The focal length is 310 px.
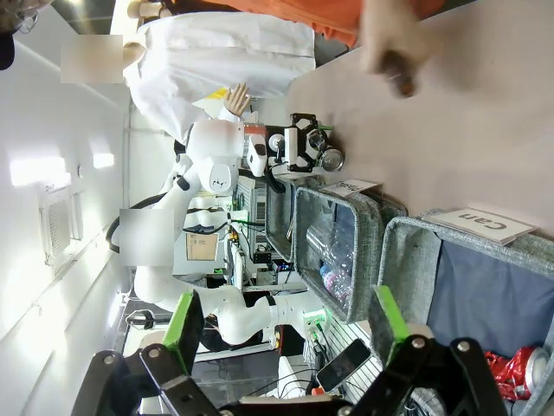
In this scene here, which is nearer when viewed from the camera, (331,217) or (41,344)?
(331,217)

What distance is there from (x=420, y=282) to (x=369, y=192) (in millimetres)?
208

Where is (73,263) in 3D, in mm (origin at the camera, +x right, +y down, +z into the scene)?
(-2101, 506, 2727)

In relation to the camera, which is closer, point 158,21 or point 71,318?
point 158,21

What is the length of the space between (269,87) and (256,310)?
2.664 feet

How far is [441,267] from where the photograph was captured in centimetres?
40.3

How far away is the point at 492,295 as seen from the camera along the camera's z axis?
30.8 centimetres

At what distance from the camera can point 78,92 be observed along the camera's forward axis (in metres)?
2.831

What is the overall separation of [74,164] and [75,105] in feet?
2.153

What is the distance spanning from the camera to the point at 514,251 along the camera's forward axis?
22.3 cm

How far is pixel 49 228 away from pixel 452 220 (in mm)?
2932

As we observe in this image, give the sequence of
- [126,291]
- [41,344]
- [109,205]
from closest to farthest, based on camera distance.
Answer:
[41,344], [109,205], [126,291]

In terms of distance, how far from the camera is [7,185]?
161.6cm

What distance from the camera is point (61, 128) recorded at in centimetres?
249.7

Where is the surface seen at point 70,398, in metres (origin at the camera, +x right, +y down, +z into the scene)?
(-1.941, 1.729, 2.111)

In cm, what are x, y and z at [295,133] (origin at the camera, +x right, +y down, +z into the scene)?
(3.8, -16.5, 63.5)

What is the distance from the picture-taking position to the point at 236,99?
107.7 cm

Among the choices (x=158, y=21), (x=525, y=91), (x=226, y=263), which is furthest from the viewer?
(x=226, y=263)

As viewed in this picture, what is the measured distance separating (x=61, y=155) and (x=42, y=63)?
3.153 ft

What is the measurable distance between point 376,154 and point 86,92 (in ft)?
12.213

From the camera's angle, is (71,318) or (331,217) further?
(71,318)

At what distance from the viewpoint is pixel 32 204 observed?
199.7 centimetres

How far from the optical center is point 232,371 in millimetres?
3531
